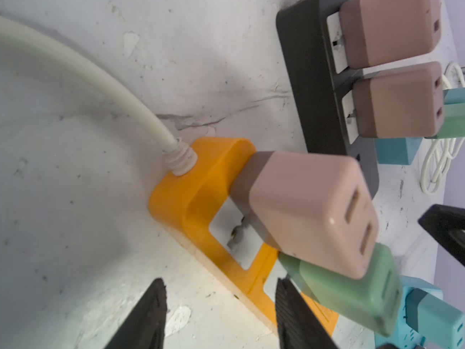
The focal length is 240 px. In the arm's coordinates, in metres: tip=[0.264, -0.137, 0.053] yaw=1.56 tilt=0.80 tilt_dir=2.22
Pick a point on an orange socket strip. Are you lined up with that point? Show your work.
Orange socket strip: pixel (186, 200)
Going straight down, the gripper lands at: (174, 261)
Offset right in the image: about -0.011 m (measured in the arm's xy plane; from this camera angle, the point appears right of the landing spot)
Offset up in the image: about 0.035 m
Image right, in the arm's axes = (cos(yaw), sin(yaw)) = (cos(1.56), sin(1.56)) = (0.011, 1.000)
Image up, in the arm's axes = (-sin(yaw), cos(yaw)) = (-1.000, 0.011)
Move = offset right * image right + offset up * image up = -0.011 * (0.011, 1.000) + 0.035 * (-1.000, 0.011) = (-0.035, -0.011) m
Target = tip + move = (0.264, -0.137) + (-0.035, -0.011) = (0.229, -0.148) m
Length of the move = sqrt((-0.035)^2 + (-0.011)^2) = 0.037 m
Lined up (within 0.02 m)? 0.037 >= 0.02, so no
